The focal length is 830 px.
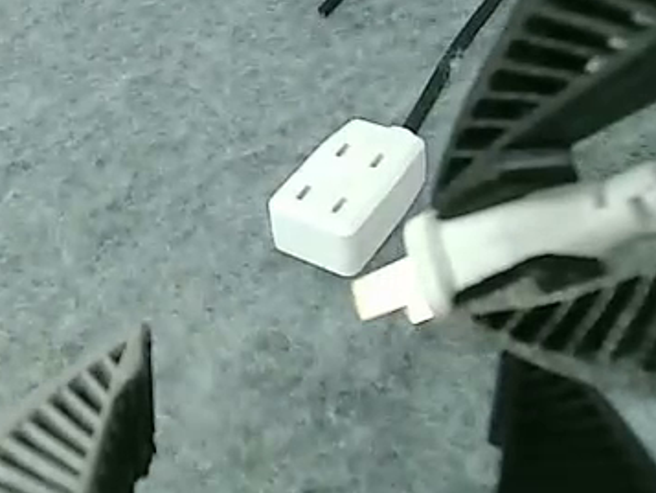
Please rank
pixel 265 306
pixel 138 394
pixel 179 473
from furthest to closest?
pixel 265 306, pixel 179 473, pixel 138 394

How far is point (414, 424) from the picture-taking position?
8.76 inches

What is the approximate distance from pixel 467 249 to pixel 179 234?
172mm

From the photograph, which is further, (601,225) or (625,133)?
(625,133)

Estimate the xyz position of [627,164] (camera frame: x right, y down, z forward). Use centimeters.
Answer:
(9.0, -2.5, 26.2)

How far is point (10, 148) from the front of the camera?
0.32 m

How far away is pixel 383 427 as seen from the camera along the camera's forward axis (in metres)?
0.22

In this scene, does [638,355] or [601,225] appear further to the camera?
[601,225]

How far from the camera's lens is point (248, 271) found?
26.1 cm

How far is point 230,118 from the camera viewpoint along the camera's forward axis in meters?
0.31

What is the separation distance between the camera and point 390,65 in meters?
0.31

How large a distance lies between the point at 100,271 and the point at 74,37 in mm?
137

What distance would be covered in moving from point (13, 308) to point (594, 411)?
0.21m

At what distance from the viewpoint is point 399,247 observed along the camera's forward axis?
0.26 m

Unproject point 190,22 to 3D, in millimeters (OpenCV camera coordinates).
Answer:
(-59, -96, 347)

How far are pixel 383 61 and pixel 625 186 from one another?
0.681 feet

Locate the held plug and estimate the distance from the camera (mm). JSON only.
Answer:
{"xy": [519, 236], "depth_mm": 115}

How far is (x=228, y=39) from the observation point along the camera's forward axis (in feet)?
1.10
